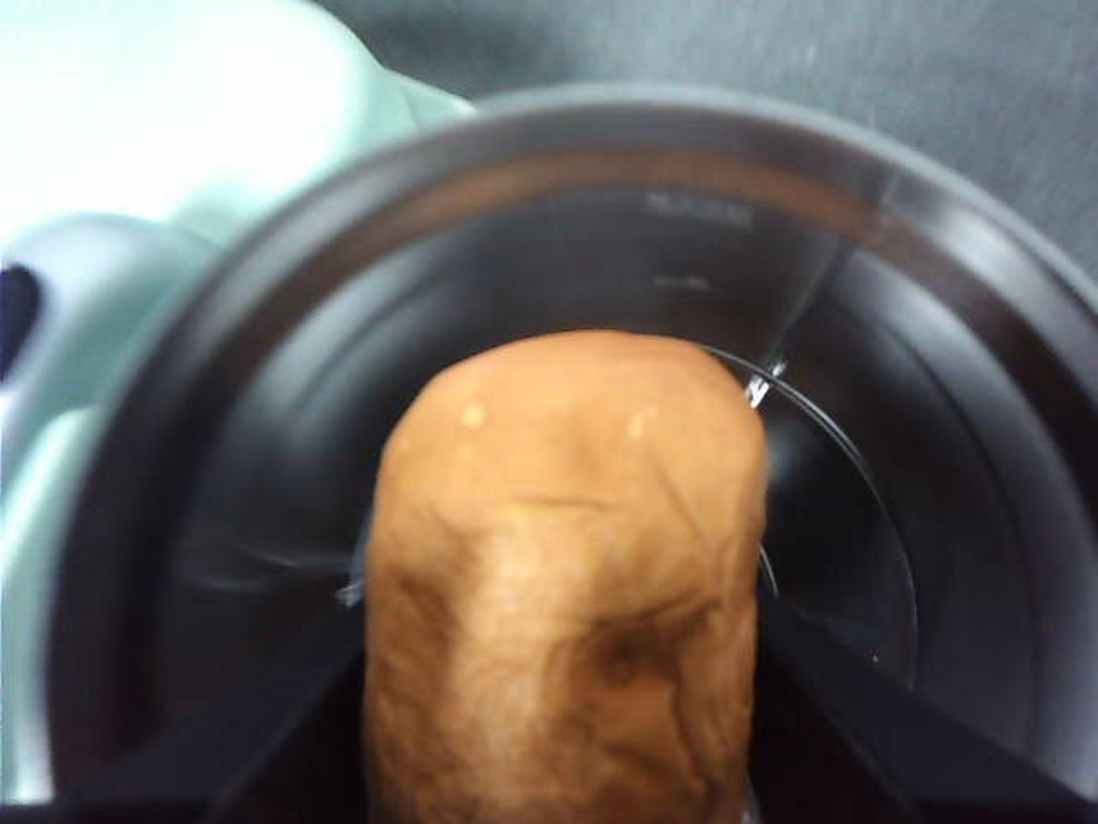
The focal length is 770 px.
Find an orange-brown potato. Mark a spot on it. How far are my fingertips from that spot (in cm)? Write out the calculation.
Where the fingertips would meet: at (568, 595), depth ≈ 12.3 cm
Orange-brown potato: at (567, 586), depth ≈ 7.3 cm
Ahead = object depth - fingertip depth = 7.3 - 12.3 = -5.0 cm
Right of the fingertips ≈ -0.1 cm
Down from the fingertips ≈ -1.3 cm
Distance = sqrt(ahead^2 + right^2 + down^2) = sqrt((-5.0)^2 + (-0.1)^2 + (-1.3)^2) = 5.2 cm
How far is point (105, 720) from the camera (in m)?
0.104
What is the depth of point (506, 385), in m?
0.081
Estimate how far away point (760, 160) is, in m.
0.101
